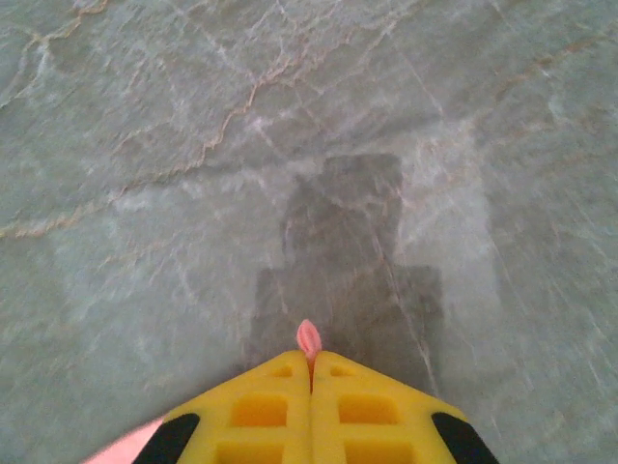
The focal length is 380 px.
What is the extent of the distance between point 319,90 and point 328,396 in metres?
0.075

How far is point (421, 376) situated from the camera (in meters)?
0.105

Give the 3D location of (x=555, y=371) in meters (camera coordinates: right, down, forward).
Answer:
(0.066, 0.039, 0.102)

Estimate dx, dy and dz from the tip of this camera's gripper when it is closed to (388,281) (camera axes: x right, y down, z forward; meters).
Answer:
(0.020, -0.021, 0.010)

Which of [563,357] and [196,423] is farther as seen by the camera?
[563,357]

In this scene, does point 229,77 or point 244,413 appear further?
point 229,77

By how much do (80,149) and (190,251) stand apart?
0.043 meters

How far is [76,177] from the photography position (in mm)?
108

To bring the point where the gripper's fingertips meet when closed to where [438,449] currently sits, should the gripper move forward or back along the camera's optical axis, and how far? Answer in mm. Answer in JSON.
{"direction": "back", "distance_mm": 39}

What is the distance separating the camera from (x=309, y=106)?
0.331ft

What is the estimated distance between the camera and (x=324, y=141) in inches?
3.99

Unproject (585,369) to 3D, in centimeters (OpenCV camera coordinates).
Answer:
(7.4, 3.8, 10.2)

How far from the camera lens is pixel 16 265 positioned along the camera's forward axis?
4.42 inches

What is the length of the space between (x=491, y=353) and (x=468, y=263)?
26mm

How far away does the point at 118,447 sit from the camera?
114 millimetres

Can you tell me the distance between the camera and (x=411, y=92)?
0.098m

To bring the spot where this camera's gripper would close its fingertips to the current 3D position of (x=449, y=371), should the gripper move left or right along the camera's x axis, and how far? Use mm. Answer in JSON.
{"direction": "right", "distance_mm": 38}

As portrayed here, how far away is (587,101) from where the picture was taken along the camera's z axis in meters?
0.095

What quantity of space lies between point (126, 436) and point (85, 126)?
0.094 metres

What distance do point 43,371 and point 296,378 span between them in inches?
3.51

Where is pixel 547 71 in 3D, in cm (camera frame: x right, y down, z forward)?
(6.0, -4.0, 9.5)

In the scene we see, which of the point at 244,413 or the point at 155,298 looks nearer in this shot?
the point at 244,413

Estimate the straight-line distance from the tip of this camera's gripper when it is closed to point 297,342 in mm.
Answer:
15

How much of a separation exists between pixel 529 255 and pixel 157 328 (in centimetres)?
10.6

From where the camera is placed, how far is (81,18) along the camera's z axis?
0.340ft
